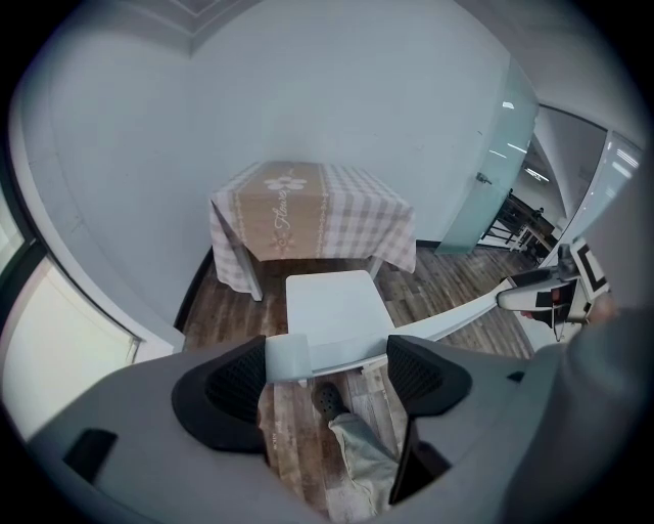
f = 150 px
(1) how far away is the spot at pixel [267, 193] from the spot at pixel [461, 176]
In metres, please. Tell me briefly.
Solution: I get 1.766 m.
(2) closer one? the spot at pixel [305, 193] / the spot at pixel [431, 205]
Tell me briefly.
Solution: The spot at pixel [305, 193] is closest.
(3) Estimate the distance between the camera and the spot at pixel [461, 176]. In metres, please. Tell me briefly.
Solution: The camera is 1.138 m from the spot at pixel [461, 176].
